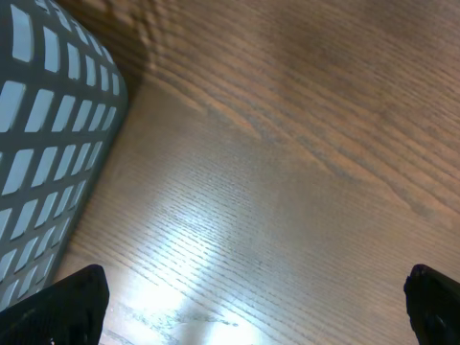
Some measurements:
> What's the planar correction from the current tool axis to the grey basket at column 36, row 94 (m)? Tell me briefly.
Go 0.108 m to the left and 0.040 m up.
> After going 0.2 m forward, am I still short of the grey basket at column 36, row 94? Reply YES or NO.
NO
